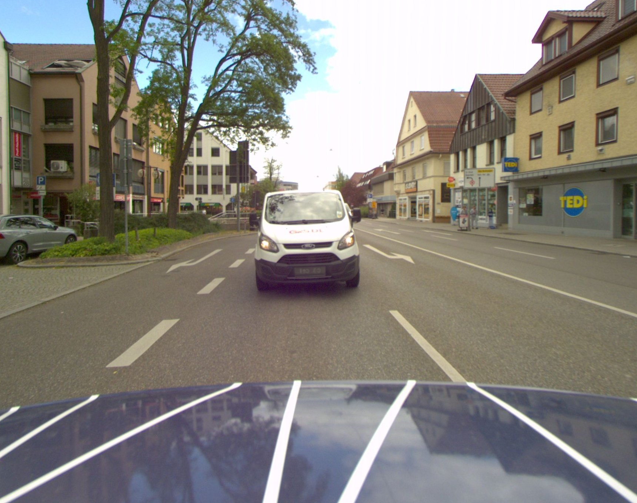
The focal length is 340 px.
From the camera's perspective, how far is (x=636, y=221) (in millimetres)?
14888

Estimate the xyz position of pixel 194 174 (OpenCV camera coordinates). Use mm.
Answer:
(-21800, -13531, 56751)

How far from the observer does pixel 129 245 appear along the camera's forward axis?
12438 mm

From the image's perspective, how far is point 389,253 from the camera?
11.9 metres

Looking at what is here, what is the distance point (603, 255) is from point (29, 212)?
34135mm

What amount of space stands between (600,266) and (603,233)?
8.13 meters

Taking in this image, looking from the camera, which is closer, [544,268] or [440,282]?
[440,282]

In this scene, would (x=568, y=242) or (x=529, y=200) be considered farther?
(x=529, y=200)

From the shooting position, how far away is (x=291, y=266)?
18.8ft

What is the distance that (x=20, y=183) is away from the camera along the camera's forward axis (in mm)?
21567

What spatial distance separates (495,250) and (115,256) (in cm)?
1351

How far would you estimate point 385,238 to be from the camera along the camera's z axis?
17.7m

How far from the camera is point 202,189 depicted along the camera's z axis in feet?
188

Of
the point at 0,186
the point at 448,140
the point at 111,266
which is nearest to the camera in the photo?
the point at 111,266

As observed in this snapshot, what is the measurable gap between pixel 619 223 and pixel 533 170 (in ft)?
19.6

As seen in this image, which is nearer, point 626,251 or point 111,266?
point 111,266

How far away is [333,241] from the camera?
5.98 m

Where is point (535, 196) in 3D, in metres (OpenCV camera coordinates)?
(13.45, -3.56, 21.67)

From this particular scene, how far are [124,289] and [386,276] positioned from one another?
19.9ft

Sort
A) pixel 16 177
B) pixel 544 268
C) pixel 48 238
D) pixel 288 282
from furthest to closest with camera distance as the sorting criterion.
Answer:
1. pixel 16 177
2. pixel 48 238
3. pixel 544 268
4. pixel 288 282

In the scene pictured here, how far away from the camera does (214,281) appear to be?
8142 mm

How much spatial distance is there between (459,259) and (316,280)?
21.8 feet

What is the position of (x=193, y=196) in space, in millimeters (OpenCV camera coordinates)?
(-22081, -9747, 57111)
